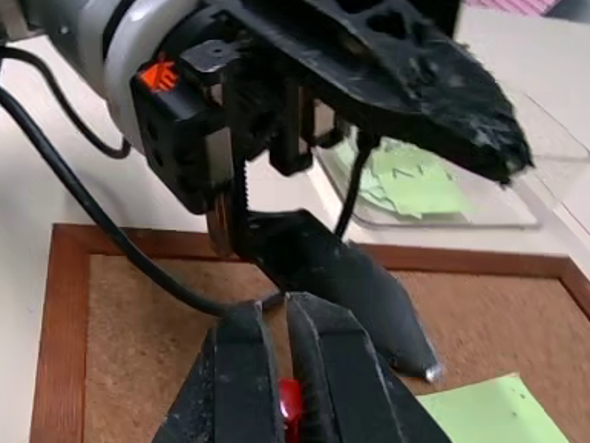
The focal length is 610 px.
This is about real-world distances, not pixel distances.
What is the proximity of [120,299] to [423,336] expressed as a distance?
13.8cm

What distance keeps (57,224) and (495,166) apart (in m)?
0.222

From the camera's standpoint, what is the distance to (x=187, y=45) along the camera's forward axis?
0.555ft

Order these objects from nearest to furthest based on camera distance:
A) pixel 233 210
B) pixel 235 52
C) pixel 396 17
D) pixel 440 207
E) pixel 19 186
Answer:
pixel 396 17 < pixel 235 52 < pixel 233 210 < pixel 19 186 < pixel 440 207

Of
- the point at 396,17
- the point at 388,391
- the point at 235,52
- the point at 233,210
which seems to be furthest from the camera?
the point at 233,210

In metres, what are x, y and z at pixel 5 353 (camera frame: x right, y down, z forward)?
(-0.113, 0.051, 0.219)

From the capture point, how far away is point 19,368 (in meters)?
0.215

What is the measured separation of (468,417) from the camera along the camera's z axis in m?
0.251

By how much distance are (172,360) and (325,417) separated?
0.555 ft

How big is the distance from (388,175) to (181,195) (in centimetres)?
22.4

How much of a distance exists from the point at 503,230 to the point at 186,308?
22.2 cm

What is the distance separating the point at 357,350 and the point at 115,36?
140mm

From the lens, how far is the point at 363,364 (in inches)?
2.98

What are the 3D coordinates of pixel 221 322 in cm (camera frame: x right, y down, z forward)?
(-1.0, 1.4, 8.3)

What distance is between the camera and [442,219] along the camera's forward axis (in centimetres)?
37.4

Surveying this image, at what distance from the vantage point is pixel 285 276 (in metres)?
0.193

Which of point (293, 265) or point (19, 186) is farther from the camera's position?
point (19, 186)

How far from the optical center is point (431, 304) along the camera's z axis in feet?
0.985

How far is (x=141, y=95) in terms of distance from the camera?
0.554ft

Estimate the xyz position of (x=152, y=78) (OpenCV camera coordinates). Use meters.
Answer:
(-0.040, -0.040, 0.166)

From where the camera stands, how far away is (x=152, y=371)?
0.221 meters

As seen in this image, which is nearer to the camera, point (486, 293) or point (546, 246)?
point (486, 293)

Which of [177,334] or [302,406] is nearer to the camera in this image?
[302,406]
